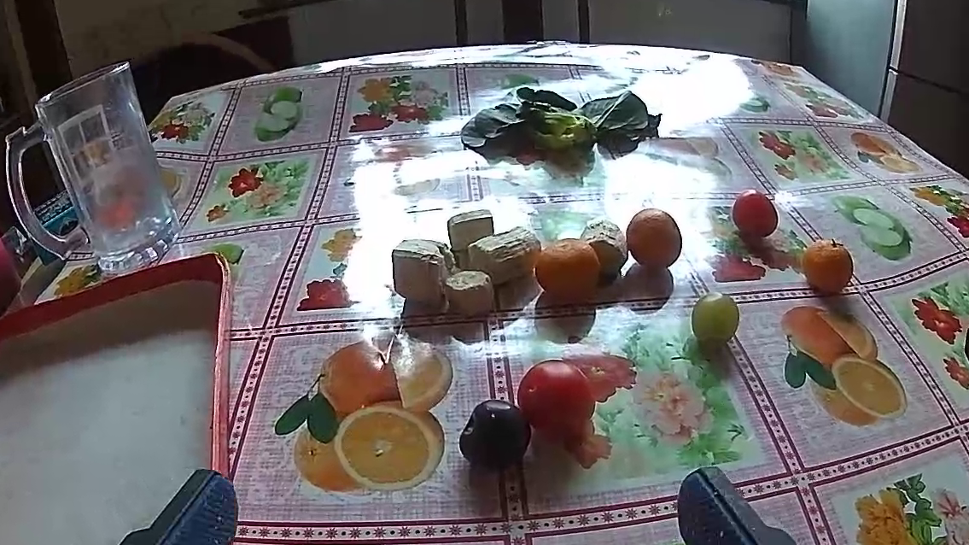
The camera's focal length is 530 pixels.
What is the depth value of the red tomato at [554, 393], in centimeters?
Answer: 20cm
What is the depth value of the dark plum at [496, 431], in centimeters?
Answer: 20cm
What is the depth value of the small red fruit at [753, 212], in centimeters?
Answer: 31cm
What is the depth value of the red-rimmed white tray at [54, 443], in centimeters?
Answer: 22cm
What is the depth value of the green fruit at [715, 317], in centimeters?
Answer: 24cm
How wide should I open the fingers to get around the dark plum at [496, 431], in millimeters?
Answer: 26mm
